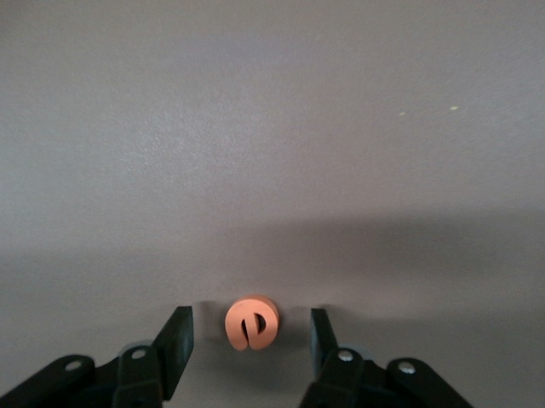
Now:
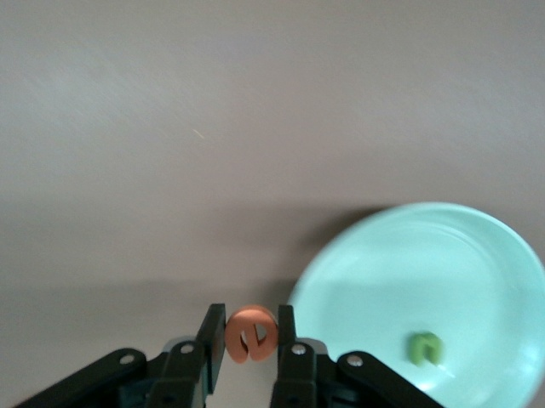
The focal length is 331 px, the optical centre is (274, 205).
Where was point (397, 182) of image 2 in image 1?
out of view
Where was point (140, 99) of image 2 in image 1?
[375, 78]
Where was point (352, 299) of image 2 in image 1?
out of view
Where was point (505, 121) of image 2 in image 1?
out of view
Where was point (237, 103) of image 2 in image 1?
[513, 59]
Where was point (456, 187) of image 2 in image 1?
out of view
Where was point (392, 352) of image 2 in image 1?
out of view
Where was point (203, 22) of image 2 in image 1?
out of view
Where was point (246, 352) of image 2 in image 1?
moved
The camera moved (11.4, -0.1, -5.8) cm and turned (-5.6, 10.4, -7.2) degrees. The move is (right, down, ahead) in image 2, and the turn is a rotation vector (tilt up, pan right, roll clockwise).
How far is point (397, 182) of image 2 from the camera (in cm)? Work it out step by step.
Match in image 1: out of view, so can't triangulate
Depth by eye: about 23.5 cm
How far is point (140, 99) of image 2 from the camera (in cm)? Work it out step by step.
Match in image 1: (375, 78)
Lens distortion: small
With the camera's turn undone = (375, 78) rotated by (5.6, -10.4, 7.2) degrees = (332, 56)
Parallax in x = 332 - 140 = 192 px
Pixels from centre = 332 - 274 = 58 px
Depth = (focal length * move right - pixels from centre * move ahead) / parallax = (331 * 11.4 - 58 * (-5.8)) / 192 = (3773.4 - (-336.4)) / 192 = 4109.8 / 192 = 21.4 cm
